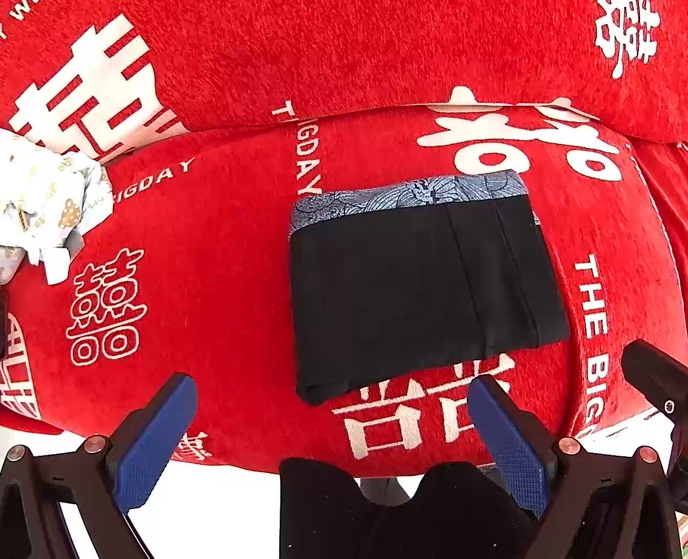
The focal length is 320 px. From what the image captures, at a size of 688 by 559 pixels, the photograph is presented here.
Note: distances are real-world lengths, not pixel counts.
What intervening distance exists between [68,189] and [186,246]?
0.912 feet

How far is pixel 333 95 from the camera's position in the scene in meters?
0.41

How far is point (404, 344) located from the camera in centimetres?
29.3

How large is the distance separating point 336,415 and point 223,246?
0.27 m

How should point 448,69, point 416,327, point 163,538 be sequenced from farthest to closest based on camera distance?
point 163,538
point 448,69
point 416,327

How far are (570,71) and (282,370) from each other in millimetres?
601

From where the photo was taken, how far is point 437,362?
28.7 cm

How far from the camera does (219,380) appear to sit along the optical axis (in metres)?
0.38

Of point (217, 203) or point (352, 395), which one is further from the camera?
point (217, 203)

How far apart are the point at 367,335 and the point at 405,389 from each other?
9.6cm

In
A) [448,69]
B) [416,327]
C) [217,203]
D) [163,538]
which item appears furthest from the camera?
[163,538]

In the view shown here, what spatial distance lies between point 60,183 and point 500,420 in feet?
2.15

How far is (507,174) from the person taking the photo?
324 mm

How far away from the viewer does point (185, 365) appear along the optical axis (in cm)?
39.3

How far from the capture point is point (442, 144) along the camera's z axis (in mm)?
431

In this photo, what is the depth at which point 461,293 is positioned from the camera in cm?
30.1

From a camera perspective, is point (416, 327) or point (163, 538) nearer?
point (416, 327)

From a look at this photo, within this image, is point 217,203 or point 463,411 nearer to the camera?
point 463,411

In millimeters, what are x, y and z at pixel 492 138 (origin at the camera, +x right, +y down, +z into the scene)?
(228, -214, 427)

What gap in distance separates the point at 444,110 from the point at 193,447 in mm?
639

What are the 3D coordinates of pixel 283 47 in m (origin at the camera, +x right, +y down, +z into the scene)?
(-0.075, -0.299, 0.337)

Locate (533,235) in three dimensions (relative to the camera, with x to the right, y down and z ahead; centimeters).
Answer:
(20.6, -4.8, 30.9)

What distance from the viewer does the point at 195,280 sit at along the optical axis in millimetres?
422
